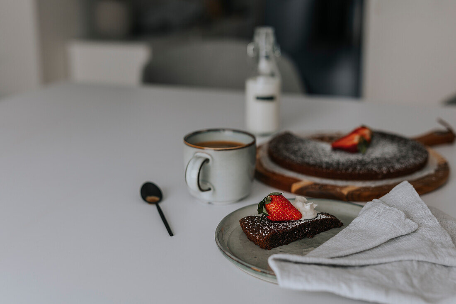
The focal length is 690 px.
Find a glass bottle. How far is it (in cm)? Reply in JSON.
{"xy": [263, 85], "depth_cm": 107.9}
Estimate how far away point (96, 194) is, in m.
0.848
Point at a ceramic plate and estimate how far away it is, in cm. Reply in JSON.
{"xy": [260, 256], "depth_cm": 67.6}
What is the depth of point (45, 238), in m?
0.738
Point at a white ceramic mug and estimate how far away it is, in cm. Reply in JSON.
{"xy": [219, 165], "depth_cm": 78.6}
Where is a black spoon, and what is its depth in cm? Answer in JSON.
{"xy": [154, 199], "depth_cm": 82.8}
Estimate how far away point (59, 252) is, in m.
0.713
